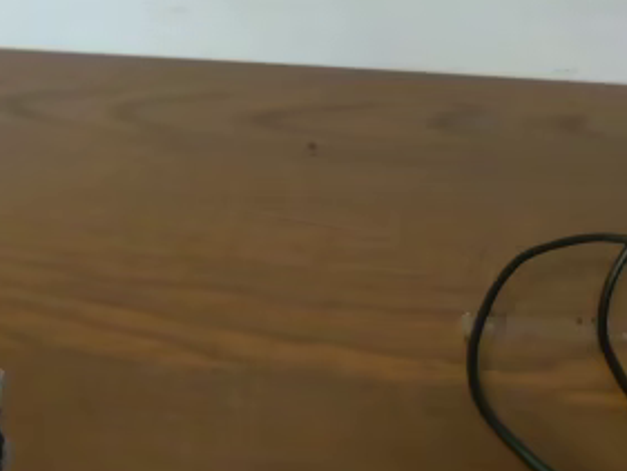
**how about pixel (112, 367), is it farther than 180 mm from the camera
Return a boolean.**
true

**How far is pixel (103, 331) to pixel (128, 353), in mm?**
Straight line: 21 mm.

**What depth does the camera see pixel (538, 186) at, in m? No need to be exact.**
I'd say 0.45 m.

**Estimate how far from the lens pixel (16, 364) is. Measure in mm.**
Around 336 mm.

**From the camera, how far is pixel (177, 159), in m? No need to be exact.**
Roughly 0.48 m.

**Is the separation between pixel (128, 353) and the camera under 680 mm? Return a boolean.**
true

